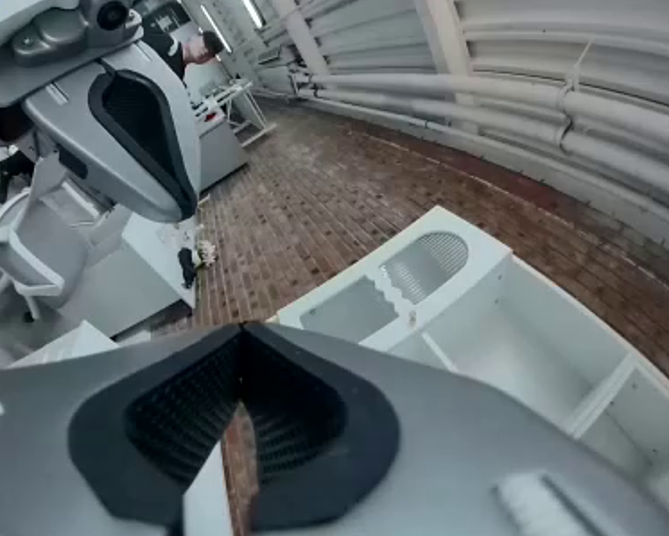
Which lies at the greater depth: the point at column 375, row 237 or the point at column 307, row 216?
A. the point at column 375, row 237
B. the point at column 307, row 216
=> B. the point at column 307, row 216
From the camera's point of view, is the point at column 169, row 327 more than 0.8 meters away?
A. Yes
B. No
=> A. Yes
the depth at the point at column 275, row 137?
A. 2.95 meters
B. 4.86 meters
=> A. 2.95 meters
